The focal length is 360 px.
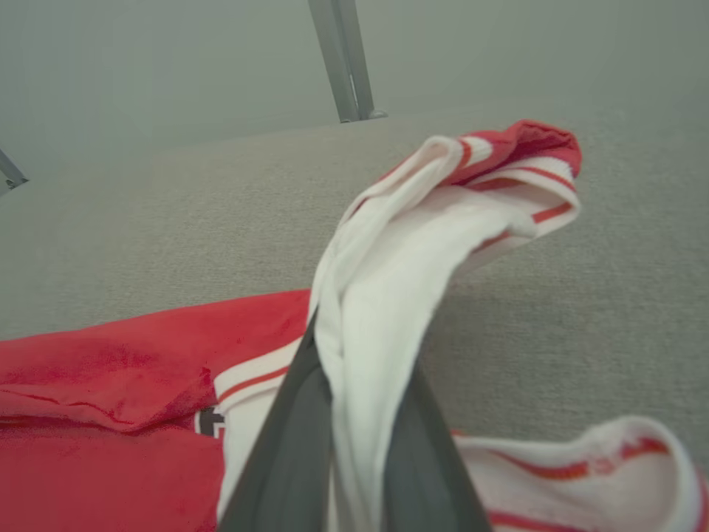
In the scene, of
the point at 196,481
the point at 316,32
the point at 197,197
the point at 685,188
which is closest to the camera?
the point at 196,481

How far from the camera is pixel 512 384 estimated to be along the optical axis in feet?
0.52

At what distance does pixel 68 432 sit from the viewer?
185 millimetres

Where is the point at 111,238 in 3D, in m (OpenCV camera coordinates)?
(-0.220, -0.025, 0.319)

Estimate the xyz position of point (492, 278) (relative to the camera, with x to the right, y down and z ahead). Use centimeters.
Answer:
(7.2, 0.6, 19.5)

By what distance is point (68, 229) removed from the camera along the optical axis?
0.36 m

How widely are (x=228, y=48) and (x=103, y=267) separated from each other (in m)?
0.56

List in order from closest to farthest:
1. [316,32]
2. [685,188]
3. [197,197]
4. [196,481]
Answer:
[196,481] < [685,188] < [197,197] < [316,32]

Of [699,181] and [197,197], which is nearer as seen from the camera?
[699,181]

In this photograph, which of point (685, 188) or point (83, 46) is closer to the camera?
point (685, 188)

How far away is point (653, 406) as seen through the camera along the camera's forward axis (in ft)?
0.46

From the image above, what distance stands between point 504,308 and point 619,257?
6.6 cm

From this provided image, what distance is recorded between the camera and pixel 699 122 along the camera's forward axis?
0.855 ft

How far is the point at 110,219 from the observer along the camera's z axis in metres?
0.35

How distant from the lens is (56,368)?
7.95 inches

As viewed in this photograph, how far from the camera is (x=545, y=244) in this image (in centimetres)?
20.4

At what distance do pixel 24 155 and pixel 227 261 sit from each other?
3.642ft

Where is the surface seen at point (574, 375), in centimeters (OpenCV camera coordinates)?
(9.2, 4.6, 15.5)

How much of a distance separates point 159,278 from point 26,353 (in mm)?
87

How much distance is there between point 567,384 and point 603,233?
95 mm

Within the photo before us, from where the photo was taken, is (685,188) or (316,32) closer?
(685,188)

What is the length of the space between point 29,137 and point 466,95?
1.07 m

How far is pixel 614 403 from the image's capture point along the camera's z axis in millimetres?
145
